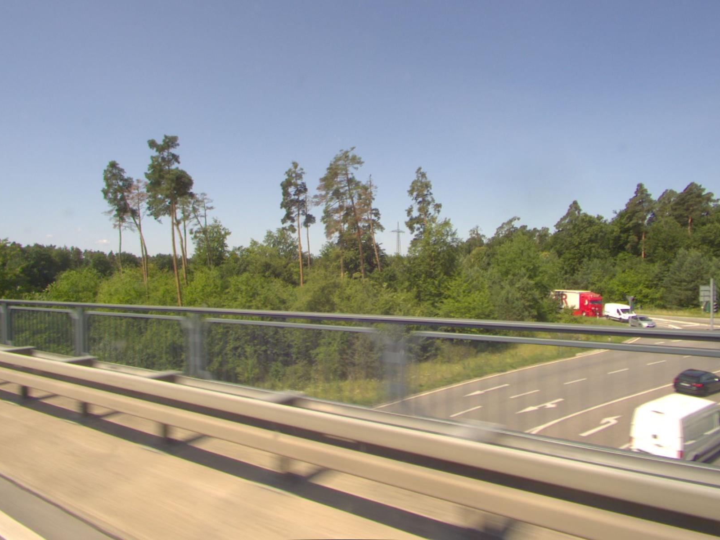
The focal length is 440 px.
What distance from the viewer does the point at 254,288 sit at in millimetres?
43051

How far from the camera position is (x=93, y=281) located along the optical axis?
57495 millimetres

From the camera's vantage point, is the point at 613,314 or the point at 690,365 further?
the point at 613,314

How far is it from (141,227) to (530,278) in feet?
215

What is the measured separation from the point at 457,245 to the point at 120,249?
178 ft

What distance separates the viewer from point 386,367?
126 ft

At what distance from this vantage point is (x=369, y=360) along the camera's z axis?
3805 cm

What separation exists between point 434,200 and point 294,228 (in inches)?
870

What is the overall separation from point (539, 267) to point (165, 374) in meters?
65.3

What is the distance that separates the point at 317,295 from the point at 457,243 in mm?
26098

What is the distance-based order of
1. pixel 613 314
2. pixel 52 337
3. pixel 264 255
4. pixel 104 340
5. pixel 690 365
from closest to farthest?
pixel 104 340 → pixel 52 337 → pixel 690 365 → pixel 613 314 → pixel 264 255

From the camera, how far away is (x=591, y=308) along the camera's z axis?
73.5 meters

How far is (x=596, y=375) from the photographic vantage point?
1404 inches

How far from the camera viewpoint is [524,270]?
7244cm

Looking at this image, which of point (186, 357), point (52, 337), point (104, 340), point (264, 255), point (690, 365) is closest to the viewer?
point (186, 357)

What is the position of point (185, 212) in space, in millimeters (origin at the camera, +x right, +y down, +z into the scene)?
(-29135, -9198, 72808)

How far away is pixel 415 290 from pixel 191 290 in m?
26.4

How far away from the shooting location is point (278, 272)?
7178 centimetres

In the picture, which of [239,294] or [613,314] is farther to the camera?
[613,314]

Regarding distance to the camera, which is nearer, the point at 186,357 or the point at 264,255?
the point at 186,357

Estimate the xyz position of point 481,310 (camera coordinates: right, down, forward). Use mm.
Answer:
(13258, 4215, 48698)

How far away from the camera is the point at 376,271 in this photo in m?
67.2

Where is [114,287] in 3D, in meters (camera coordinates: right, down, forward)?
(-30.11, 2.09, 52.95)
